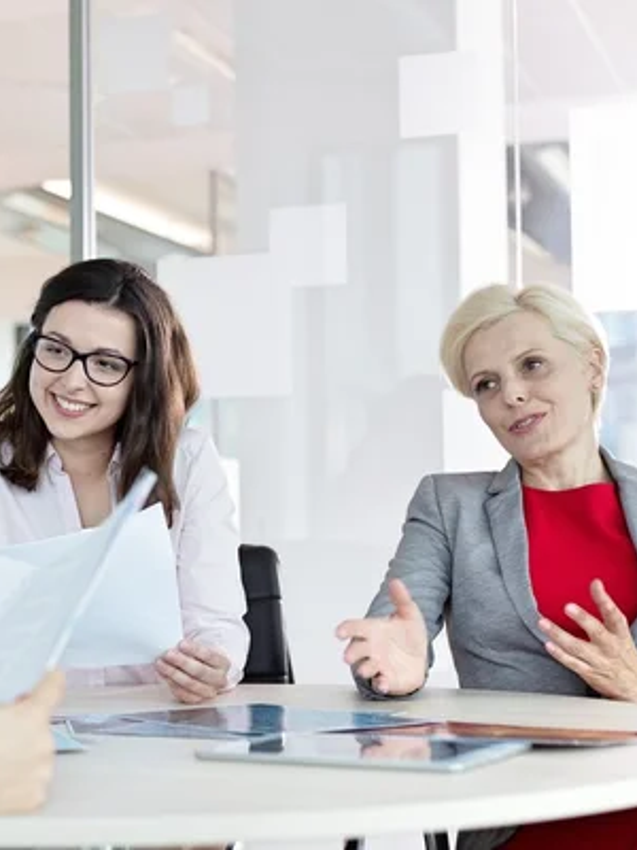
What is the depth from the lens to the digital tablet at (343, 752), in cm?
147.9
